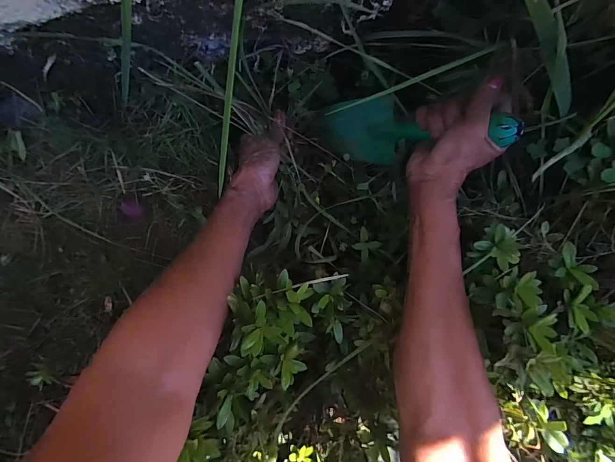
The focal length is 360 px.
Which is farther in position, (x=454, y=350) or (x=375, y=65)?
(x=375, y=65)

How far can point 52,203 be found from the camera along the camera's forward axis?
0.384m

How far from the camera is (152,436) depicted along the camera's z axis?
0.197 m

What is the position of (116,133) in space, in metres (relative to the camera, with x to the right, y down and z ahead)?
(-0.194, -0.099, 0.362)

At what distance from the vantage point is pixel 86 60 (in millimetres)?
312

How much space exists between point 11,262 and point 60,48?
0.234 m

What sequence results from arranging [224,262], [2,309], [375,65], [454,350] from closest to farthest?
[454,350]
[224,262]
[375,65]
[2,309]

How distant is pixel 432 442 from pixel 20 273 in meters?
0.433

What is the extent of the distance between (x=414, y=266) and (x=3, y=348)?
17.98 inches

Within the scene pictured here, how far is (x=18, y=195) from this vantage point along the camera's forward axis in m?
0.371

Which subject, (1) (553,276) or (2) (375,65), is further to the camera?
(2) (375,65)

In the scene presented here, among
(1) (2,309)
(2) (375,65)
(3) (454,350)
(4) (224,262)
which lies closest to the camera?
(3) (454,350)

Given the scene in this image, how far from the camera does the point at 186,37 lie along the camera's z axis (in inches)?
12.35

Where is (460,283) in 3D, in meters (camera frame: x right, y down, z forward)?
(0.125, 0.043, 0.293)

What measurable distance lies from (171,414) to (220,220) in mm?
158

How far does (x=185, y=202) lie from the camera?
0.404 meters

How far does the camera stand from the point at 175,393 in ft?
0.714

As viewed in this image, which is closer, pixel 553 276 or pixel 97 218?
pixel 553 276

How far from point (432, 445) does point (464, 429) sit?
24 mm

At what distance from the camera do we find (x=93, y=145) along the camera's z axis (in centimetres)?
36.6

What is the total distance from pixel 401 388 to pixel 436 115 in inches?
9.16

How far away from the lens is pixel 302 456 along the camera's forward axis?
13.50 inches

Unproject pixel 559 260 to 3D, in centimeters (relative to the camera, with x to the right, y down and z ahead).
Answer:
(21.6, 2.5, 30.6)
